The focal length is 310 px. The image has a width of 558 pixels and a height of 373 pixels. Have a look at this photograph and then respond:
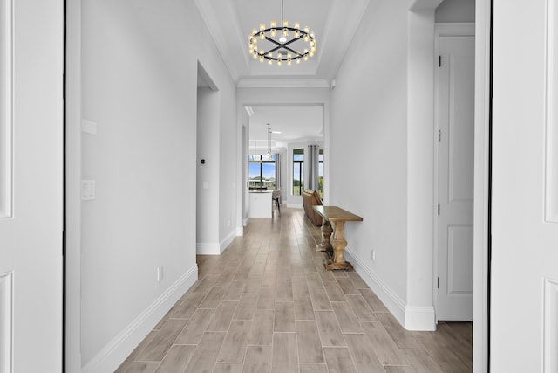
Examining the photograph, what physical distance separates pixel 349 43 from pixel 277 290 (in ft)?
11.6

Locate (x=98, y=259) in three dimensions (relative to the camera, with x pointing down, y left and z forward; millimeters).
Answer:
(397, 988, 1701)

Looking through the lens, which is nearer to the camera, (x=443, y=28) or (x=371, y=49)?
(x=443, y=28)

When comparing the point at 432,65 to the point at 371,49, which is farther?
the point at 371,49

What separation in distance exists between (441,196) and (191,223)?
2.43 m

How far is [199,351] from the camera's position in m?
2.03

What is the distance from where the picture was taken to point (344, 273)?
3.85 m

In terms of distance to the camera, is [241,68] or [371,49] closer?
[371,49]

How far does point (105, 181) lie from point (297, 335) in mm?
1656

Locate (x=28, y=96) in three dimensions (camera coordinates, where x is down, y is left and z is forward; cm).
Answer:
(-29, 80, 98)

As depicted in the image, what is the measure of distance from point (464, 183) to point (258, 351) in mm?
1989

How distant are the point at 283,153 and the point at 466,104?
47.9ft

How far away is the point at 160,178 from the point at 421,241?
2140mm

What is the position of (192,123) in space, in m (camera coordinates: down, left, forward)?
(-0.69, 0.95, 3.39)

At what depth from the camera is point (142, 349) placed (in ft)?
6.72

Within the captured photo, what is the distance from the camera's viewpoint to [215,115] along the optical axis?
187 inches

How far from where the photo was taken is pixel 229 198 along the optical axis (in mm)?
5785

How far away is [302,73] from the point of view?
607 centimetres

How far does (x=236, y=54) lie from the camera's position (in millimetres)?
5086

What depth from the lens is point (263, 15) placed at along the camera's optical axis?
173 inches

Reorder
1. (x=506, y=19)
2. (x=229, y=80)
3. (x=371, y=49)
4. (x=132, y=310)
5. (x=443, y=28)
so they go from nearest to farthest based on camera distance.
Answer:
(x=506, y=19) < (x=132, y=310) < (x=443, y=28) < (x=371, y=49) < (x=229, y=80)

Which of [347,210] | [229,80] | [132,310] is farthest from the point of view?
[229,80]

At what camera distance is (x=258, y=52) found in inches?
165
